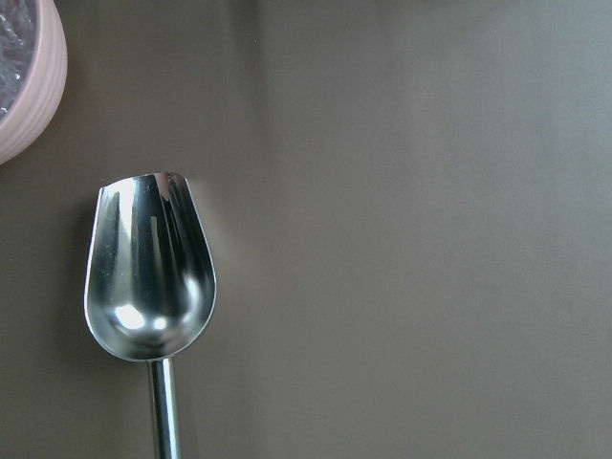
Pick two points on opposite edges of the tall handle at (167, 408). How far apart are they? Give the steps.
True size ≈ 1.6 cm
Edge pixels: (152, 409), (176, 408)
Size in the image = √((176 − 152)² + (409 − 408)²) = 24 px
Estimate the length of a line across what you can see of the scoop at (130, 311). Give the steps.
True size ≈ 8.9 cm
Edge pixels: (84, 306), (208, 320)
Size in the image = √((208 − 84)² + (320 − 306)²) = 125 px
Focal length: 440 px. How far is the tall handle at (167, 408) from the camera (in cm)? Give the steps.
Distance = focal length × true size ÷ size in the image = 440 × 1.6 ÷ 24 = 29.3 cm
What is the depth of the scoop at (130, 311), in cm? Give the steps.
Distance = focal length × true size ÷ size in the image = 440 × 8.9 ÷ 125 = 31.3 cm
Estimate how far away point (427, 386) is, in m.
0.358
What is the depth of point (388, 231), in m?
0.363
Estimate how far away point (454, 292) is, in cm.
36.1
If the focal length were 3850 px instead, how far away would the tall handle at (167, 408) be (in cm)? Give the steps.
Distance = focal length × true size ÷ size in the image = 3850 × 1.6 ÷ 24 = 256.7 cm
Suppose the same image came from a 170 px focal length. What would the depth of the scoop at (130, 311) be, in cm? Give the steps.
Distance = focal length × true size ÷ size in the image = 170 × 8.9 ÷ 125 = 12.1 cm
